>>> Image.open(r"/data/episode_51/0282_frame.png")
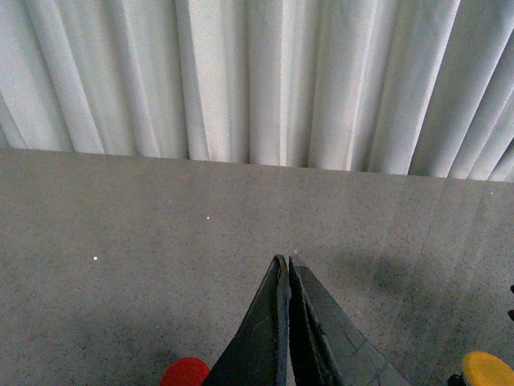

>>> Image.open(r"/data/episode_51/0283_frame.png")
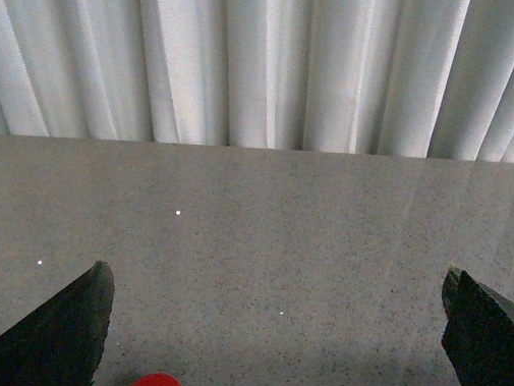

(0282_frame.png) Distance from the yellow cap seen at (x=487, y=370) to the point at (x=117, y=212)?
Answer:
52.6 cm
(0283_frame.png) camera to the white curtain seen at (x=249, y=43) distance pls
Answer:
61.0 cm
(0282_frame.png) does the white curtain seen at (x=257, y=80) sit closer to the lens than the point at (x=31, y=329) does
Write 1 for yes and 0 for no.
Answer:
0
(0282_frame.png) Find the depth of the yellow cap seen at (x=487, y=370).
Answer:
24.4 cm
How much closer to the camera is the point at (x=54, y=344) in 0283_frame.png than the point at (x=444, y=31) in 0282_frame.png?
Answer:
42.1 cm
